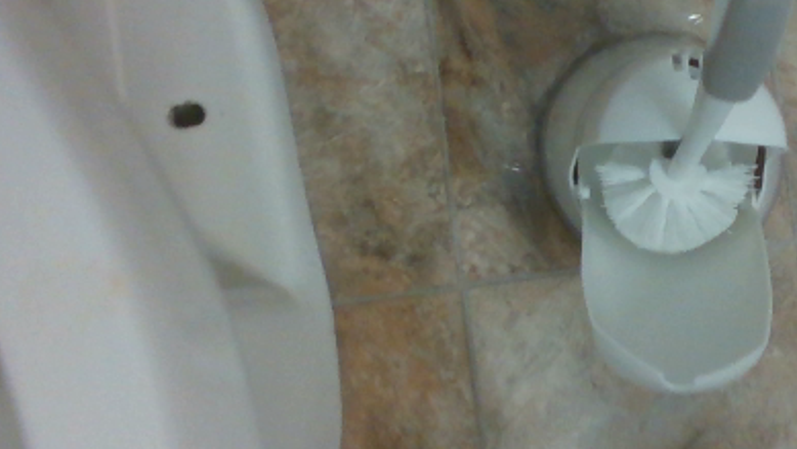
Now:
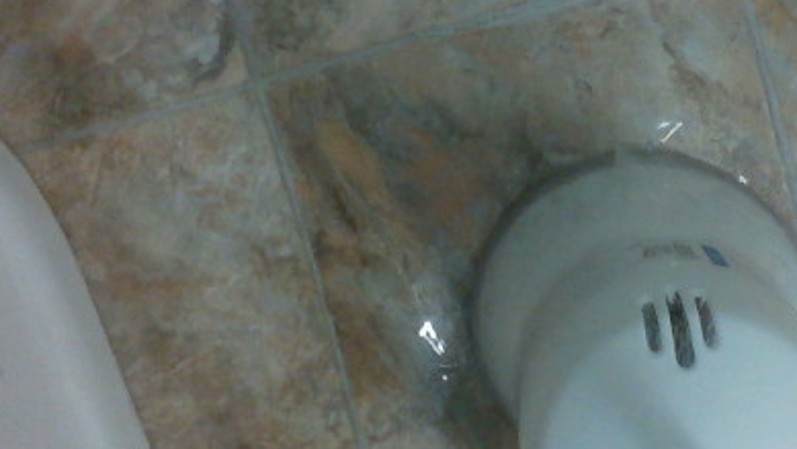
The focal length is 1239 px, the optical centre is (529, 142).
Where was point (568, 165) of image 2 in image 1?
[623, 34]
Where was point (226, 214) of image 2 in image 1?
[385, 36]
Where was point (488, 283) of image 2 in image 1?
[557, 105]
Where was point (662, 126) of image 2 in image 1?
[690, 18]
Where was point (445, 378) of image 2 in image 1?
[516, 170]
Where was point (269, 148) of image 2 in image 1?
out of view
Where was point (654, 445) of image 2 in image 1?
[670, 110]
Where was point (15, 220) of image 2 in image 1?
[248, 13]
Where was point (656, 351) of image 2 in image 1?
[678, 65]
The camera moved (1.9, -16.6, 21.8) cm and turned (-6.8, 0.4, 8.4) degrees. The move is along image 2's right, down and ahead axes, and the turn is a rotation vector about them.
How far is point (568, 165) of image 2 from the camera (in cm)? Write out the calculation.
Same point in image 1: (623, 34)
Lens distortion: small
With the camera's turn undone = (623, 34) rotated by (6.8, -0.4, -8.4) degrees = (588, -128)
Parallax in y = -128 - 165 = -293 px
Pixels from centre = -128 - 142 = -270 px
Depth = (focal length × move down - pixels from centre × move ahead) / parallax = (1239 × (-16.6) - (-270) × 21.8) / (-293) = (-20567.4 - (-5886)) / (-293) = -14681.4 / (-293) = 50.1 cm
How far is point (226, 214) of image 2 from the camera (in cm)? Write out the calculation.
Same point in image 1: (385, 36)
Lens distortion: small
With the camera's turn undone = (385, 36) rotated by (6.8, -0.4, -8.4) degrees = (349, -91)
Parallax in y = -91 - 214 = -305 px
Pixels from centre = -91 - 142 = -233 px
Depth = (focal length × move down - pixels from centre × move ahead) / parallax = (1239 × (-16.6) - (-233) × 21.8) / (-305) = (-20567.4 - (-5079.4)) / (-305) = -15488 / (-305) = 50.8 cm
